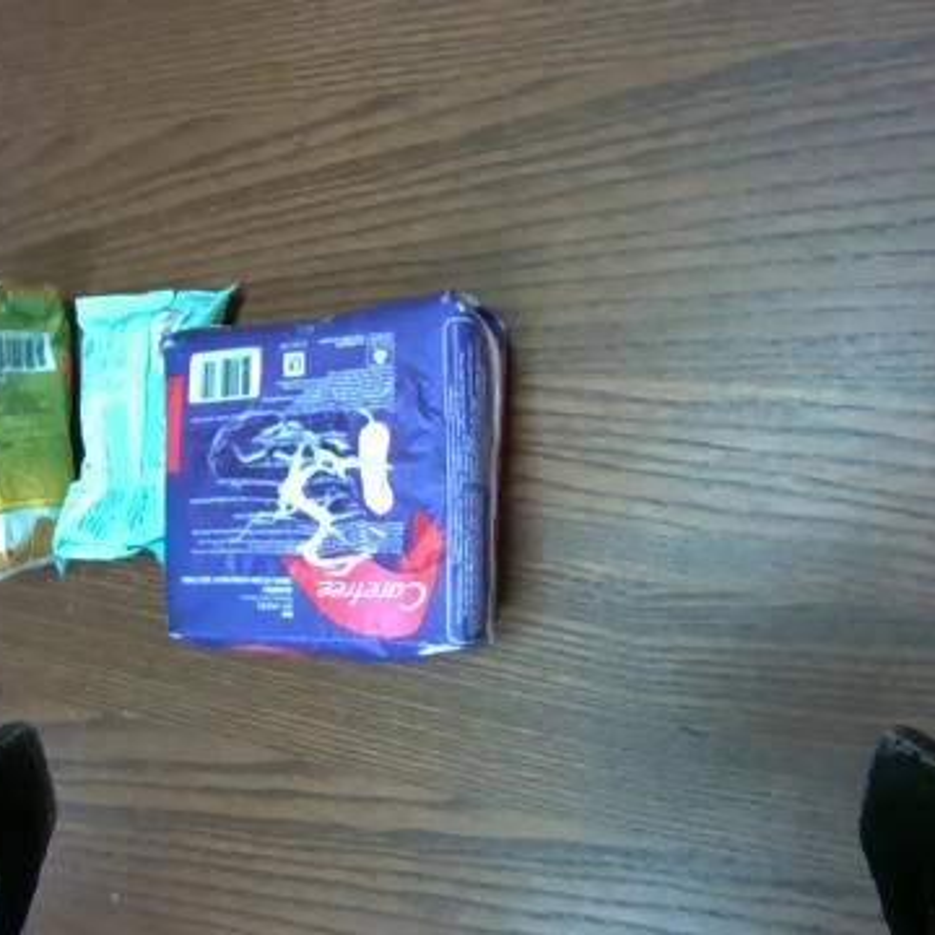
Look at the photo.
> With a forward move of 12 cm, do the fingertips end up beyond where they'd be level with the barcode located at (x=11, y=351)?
no
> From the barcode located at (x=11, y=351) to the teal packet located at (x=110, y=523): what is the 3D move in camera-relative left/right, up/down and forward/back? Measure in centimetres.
right 3.6 cm, down 7.2 cm, forward 1.3 cm
